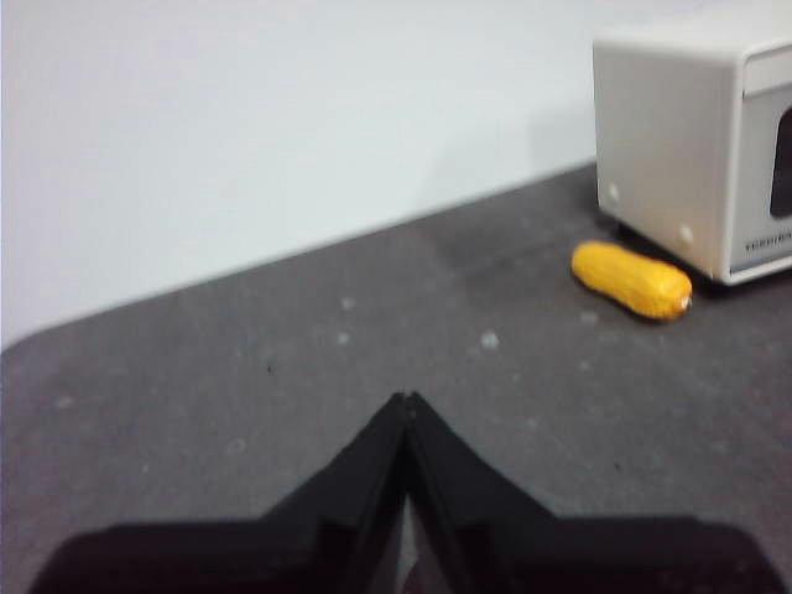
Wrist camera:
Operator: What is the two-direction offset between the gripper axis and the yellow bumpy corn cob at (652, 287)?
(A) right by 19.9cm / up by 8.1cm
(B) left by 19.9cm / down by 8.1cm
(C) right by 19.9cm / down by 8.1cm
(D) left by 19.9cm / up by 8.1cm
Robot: C
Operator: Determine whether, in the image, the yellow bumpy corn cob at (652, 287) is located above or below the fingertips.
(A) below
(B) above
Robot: B
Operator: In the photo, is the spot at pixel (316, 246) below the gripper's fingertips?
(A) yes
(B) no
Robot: B
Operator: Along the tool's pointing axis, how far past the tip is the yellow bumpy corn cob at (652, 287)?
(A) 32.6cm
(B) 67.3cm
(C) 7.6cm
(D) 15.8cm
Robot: A
